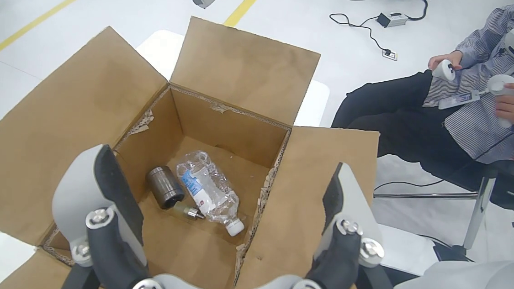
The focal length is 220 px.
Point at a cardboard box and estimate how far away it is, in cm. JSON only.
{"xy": [232, 98], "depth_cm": 36.8}
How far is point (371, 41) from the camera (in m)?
1.933
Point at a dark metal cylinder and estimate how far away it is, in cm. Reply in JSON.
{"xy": [163, 183], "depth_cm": 41.2}
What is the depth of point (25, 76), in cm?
145.3
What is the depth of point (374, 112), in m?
0.782
